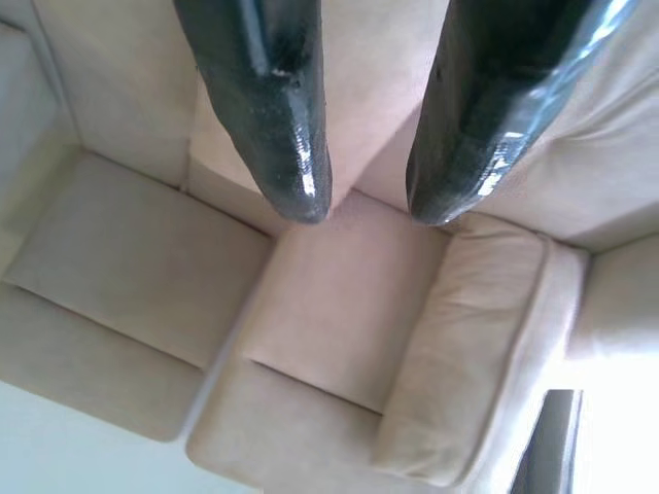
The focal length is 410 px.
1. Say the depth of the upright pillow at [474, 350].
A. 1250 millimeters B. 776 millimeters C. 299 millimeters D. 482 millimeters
B
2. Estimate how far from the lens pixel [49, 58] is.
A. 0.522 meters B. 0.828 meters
B
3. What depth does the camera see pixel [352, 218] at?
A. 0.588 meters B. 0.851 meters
B
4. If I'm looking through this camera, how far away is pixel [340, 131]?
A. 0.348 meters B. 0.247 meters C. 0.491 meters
C
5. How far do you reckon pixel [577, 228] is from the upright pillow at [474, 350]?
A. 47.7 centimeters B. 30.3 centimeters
B
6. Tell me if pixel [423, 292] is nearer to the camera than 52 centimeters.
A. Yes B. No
B
